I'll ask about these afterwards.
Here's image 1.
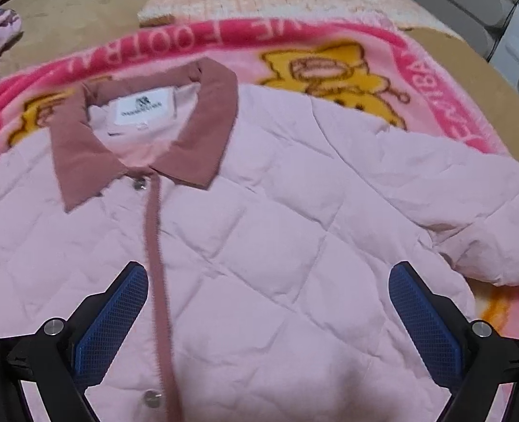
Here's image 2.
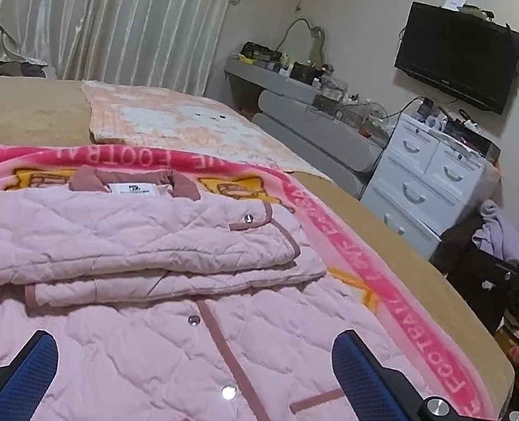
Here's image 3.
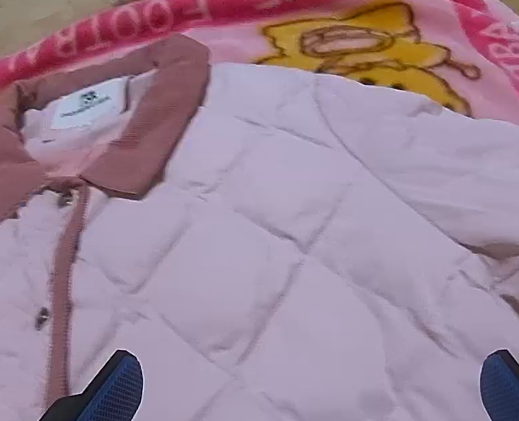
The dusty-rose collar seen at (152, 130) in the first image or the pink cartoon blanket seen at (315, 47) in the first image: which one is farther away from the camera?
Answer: pink cartoon blanket
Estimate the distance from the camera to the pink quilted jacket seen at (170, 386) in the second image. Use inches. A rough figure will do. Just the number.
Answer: 11
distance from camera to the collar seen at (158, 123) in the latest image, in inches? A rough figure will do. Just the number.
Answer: 12
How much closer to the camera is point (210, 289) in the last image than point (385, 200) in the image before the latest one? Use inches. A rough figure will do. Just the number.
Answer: 59
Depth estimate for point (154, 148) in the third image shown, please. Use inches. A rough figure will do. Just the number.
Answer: 11
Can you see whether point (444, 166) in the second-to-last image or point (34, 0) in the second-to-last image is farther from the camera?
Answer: point (34, 0) in the second-to-last image
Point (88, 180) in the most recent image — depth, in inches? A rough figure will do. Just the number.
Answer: 11
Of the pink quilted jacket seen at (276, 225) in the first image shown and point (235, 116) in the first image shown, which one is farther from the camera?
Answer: point (235, 116) in the first image shown
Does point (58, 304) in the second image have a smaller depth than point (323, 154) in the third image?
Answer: No.
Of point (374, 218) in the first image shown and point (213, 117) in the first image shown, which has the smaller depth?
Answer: point (374, 218) in the first image shown
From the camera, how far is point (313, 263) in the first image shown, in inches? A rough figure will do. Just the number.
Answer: 9
